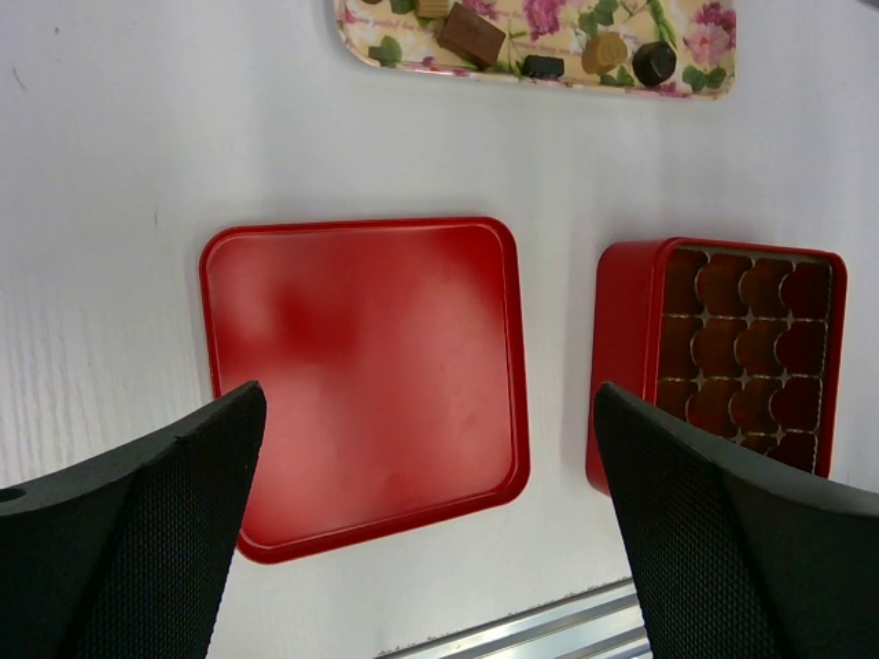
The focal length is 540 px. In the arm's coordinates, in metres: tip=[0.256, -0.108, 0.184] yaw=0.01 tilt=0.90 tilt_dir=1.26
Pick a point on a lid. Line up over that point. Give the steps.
Lid: pixel (364, 378)
Where the gripper would land: (318, 354)
Gap right in the image ≈ 0.027 m
Gap up in the image ≈ -0.014 m
Image right, in the arm's axes = (cos(yaw), sin(yaw)) = (cos(0.01), sin(0.01)) = (1.000, 0.010)
Image up, in the arm's axes = (-sin(yaw), cos(yaw)) = (-0.010, 1.000)
Move = gap right × image right + gap up × image up = 0.027 × (1.000, 0.010) + (-0.014) × (-0.010, 1.000) = (0.027, -0.014) m
Target = tip + move = (0.256, -0.108) + (0.027, -0.014) = (0.283, -0.122) m
Length of the move = √(0.027² + (-0.014)²) = 0.030 m
Lined up before moving (within 0.02 m)? 0.030 ≥ 0.02, so no
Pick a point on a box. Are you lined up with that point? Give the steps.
Box: pixel (625, 363)
Where the gripper would land: (318, 354)
Gap right in the image ≈ 0.192 m
Gap up in the image ≈ -0.008 m
Image right, in the arm's axes = (cos(yaw), sin(yaw)) = (cos(0.01), sin(0.01)) = (1.000, 0.010)
Image up, in the arm's axes = (-sin(yaw), cos(yaw)) = (-0.010, 1.000)
Move = gap right × image right + gap up × image up = 0.192 × (1.000, 0.010) + (-0.008) × (-0.010, 1.000) = (0.192, -0.006) m
Target = tip + move = (0.256, -0.108) + (0.192, -0.006) = (0.448, -0.114) m
Length of the move = √(0.192² + (-0.006)²) = 0.192 m
Lined up (within 0.02 m)? 0.192 ≥ 0.02, so no
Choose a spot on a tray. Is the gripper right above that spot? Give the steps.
Tray: pixel (701, 70)
Where the gripper would land: (318, 354)
Gap right in the image ≈ 0.279 m
Gap up in the image ≈ 0.204 m
Image right, in the arm's axes = (cos(yaw), sin(yaw)) = (cos(0.01), sin(0.01)) = (1.000, 0.010)
Image up, in the arm's axes = (-sin(yaw), cos(yaw)) = (-0.010, 1.000)
Move = gap right × image right + gap up × image up = 0.279 × (1.000, 0.010) + 0.204 × (-0.010, 1.000) = (0.277, 0.207) m
Target = tip + move = (0.256, -0.108) + (0.277, 0.207) = (0.533, 0.099) m
Length of the move = √(0.277² + 0.207²) = 0.346 m
Lined up (within 0.02 m)? 0.346 ≥ 0.02, so no
